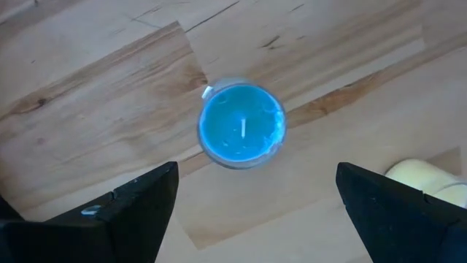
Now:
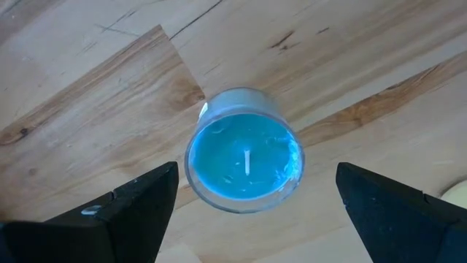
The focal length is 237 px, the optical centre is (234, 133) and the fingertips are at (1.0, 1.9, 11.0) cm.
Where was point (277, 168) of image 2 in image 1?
[265, 135]
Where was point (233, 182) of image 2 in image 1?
[230, 145]
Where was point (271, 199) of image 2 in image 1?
[260, 160]
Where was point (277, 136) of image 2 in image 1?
[267, 109]
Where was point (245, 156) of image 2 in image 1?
[242, 123]
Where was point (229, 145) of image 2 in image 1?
[230, 113]
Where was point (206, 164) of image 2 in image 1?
[211, 128]
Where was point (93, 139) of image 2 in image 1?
[106, 113]
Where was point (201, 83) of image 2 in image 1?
[205, 70]
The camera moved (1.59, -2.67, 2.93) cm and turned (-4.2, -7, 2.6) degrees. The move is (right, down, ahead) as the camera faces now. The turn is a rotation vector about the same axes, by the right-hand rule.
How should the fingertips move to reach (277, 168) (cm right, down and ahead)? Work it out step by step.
Same point in image 1: (265, 135)
Lens distortion: small
Without the rotation = (265, 135) rotated by (4.2, 7, -2.6) degrees = (295, 115)
Parallax in y = 115 - 168 = -53 px
Pixels from centre = 115 - 133 = -18 px
Depth = (focal length · move down - pixels from centre · move ahead) / parallax = (237 · (-2.67) - (-18) · 2.93) / (-53) = (-632.79 - (-52.74)) / (-53) = -580.05 / (-53) = 10.9 cm
Right of the camera = (x - centre x) · depth / focal length = (277 - 234) · 10.9 / 237 = 2.0 cm
Down from the camera = (y - centre y) · depth / focal length = (168 - 133) · 10.9 / 237 = 1.6 cm
Offset = (right, down, depth) - fingertips = (2.0, 1.6, 10.9) - (1.0, 1.9, 11.0) = (1.0, -0.3, -0.1) cm
Between the fingers? yes
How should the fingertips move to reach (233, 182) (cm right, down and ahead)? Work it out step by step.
Same point in image 1: (230, 145)
Lens distortion: small
Without the rotation = (230, 145) rotated by (4.2, 7, -2.6) degrees = (259, 127)
Parallax in y = 127 - 182 = -55 px
Pixels from centre = 127 - 133 = -6 px
Depth = (focal length · move down - pixels from centre · move ahead) / parallax = (237 · (-2.67) - (-6) · 2.93) / (-55) = (-632.79 - (-17.58)) / (-55) = -615.21 / (-55) = 11.2 cm
Right of the camera = (x - centre x) · depth / focal length = (233 - 234) · 11.2 / 237 = 0.0 cm
Down from the camera = (y - centre y) · depth / focal length = (182 - 133) · 11.2 / 237 = 2.3 cm
Offset = (right, down, depth) - fingertips = (0.0, 2.3, 11.2) - (1.0, 1.9, 11.0) = (-1.0, 0.4, 0.2) cm
Between the fingers? yes
